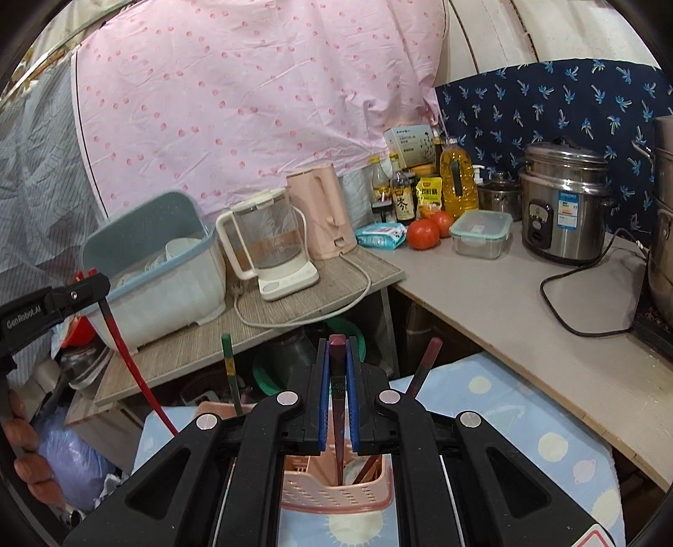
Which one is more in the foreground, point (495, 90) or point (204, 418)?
point (204, 418)
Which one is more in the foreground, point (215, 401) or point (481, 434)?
point (481, 434)
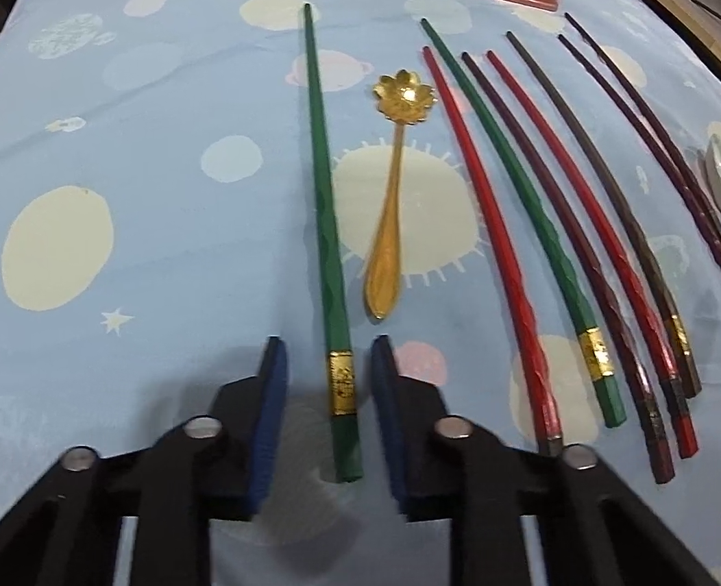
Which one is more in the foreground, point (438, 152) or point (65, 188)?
point (65, 188)
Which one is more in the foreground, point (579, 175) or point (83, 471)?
point (83, 471)
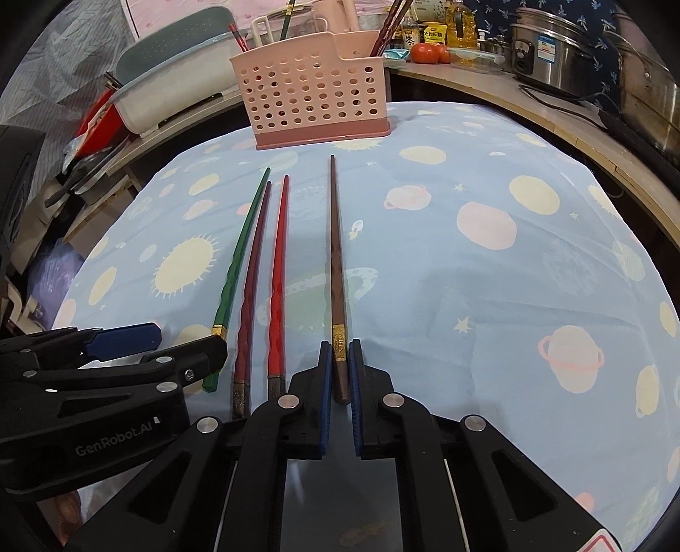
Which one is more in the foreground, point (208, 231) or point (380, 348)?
point (380, 348)
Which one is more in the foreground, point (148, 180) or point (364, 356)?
point (364, 356)
